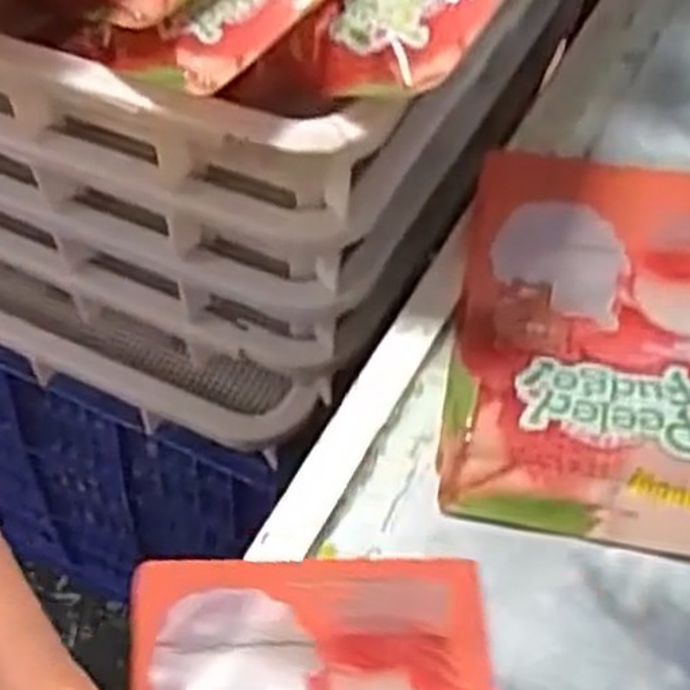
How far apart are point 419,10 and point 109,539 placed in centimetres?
60.1

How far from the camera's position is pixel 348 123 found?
509 mm

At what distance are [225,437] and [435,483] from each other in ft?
0.80

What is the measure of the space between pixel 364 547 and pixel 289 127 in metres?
0.21

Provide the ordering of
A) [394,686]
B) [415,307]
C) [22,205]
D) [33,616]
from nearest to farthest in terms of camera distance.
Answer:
[33,616] < [394,686] < [415,307] < [22,205]

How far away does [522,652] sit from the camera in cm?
43.9

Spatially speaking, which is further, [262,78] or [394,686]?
[262,78]

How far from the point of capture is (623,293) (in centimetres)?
57.4

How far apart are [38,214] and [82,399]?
0.17 meters

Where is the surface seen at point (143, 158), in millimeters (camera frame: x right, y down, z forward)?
(-121, -110, 599)

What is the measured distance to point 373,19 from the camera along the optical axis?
520 millimetres

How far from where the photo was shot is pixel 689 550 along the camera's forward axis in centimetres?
47.5

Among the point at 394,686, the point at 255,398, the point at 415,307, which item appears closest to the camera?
the point at 394,686

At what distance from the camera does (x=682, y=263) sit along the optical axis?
1.913 feet

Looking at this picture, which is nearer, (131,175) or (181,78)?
(181,78)

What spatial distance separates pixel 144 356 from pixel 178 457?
0.11m

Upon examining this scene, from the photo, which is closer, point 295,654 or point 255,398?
point 295,654

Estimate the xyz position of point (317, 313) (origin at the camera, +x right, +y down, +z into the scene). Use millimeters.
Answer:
(-19, -18, 622)

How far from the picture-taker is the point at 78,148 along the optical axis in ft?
1.96

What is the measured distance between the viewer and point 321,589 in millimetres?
443

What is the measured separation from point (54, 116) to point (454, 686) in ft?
1.32

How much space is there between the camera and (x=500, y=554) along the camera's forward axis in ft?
1.54

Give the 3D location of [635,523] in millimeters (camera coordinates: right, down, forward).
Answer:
(134, 85, 481)
